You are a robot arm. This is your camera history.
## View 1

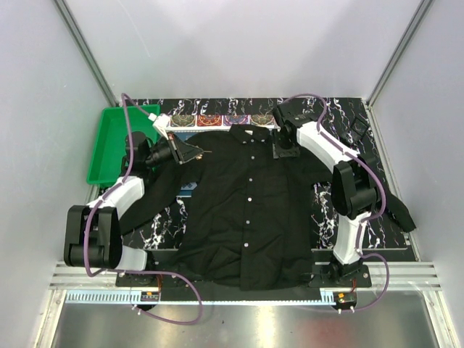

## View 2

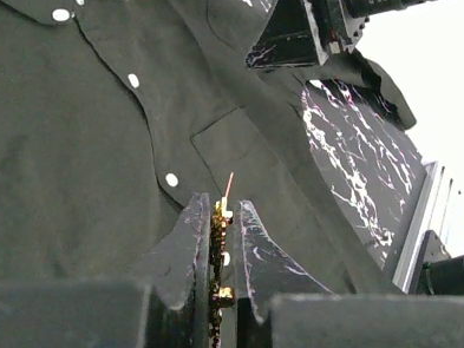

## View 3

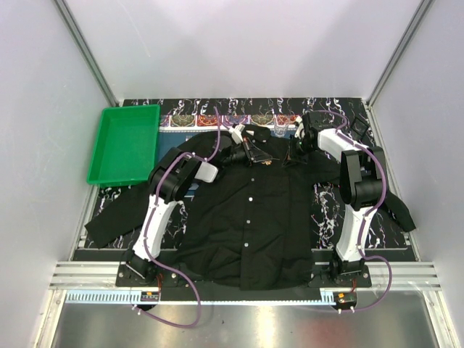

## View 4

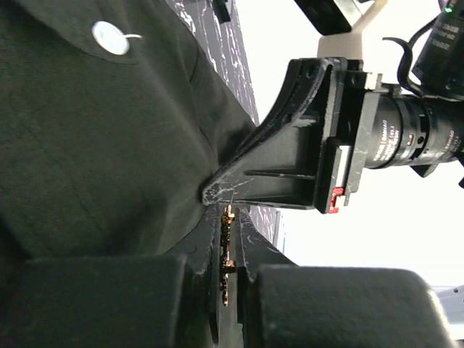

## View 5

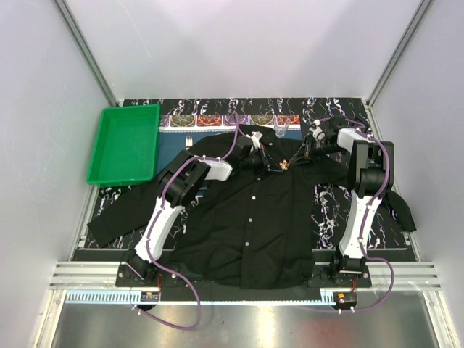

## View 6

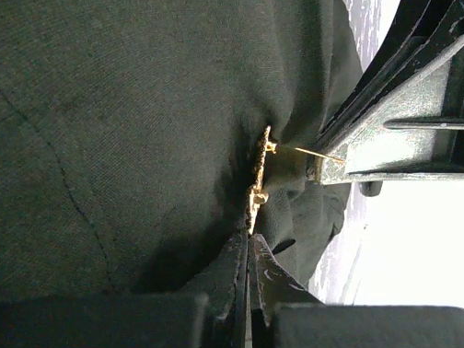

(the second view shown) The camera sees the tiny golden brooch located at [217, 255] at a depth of 123 millimetres.
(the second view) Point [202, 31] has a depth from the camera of 501 millimetres.
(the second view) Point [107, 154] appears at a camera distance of 340 millimetres.
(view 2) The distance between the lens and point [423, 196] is 767 millimetres.
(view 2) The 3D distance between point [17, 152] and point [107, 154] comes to 67 millimetres.
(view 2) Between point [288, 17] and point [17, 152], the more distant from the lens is point [288, 17].
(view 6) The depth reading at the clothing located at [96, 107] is 77 millimetres.
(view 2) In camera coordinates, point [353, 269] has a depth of 539 millimetres.
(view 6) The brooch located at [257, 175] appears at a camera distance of 148 millimetres.
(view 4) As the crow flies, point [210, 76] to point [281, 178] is 143 millimetres.
